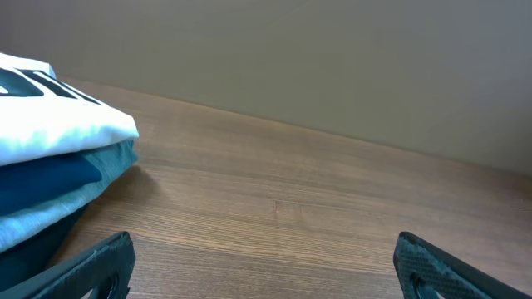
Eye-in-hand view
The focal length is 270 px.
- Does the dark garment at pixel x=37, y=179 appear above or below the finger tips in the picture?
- above
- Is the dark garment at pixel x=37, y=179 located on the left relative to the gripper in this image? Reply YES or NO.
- YES
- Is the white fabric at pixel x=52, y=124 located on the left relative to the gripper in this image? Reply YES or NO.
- YES
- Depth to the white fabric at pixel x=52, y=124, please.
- 22.3 cm
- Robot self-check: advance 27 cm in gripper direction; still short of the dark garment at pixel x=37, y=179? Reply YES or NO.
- NO
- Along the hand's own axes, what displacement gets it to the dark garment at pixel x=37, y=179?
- 18.7 cm left, 4.6 cm down, 11.4 cm forward
